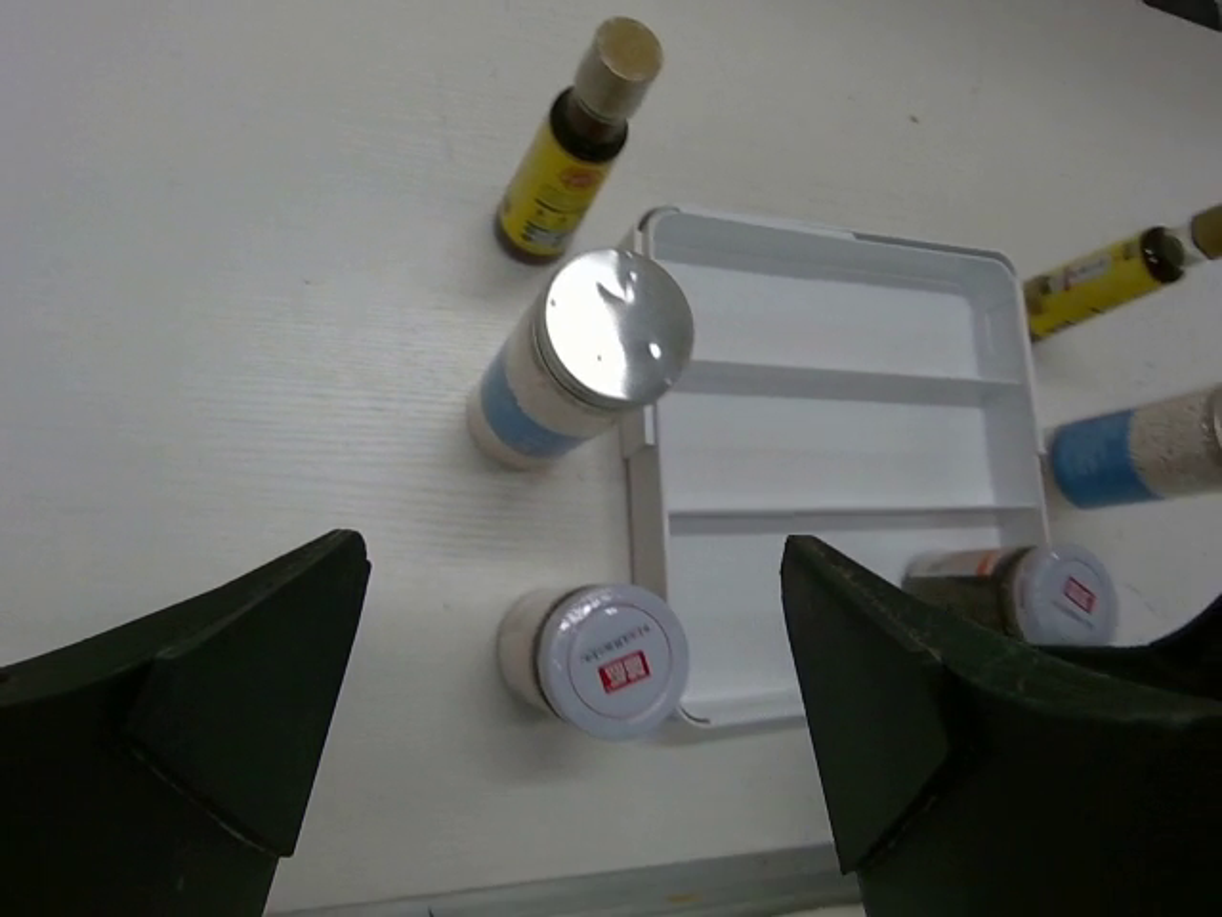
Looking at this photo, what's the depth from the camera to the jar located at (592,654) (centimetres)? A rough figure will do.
29
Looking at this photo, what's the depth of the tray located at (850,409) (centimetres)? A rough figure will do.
47
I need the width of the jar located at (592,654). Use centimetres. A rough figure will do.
6
